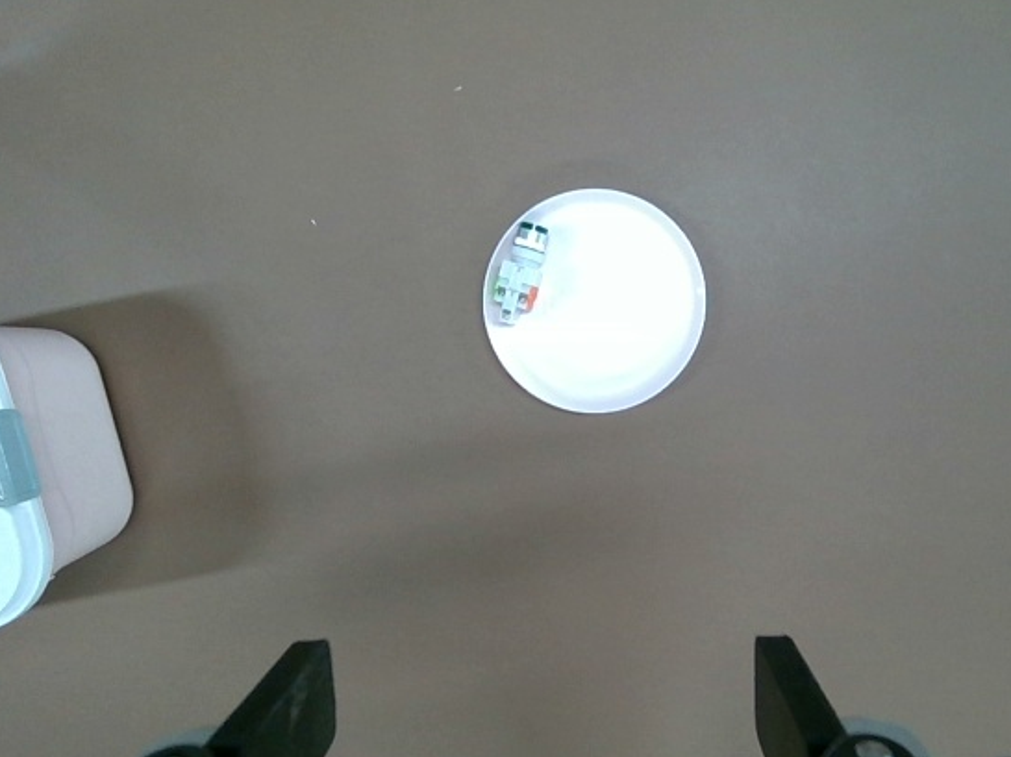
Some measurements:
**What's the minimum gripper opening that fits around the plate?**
18.4 centimetres

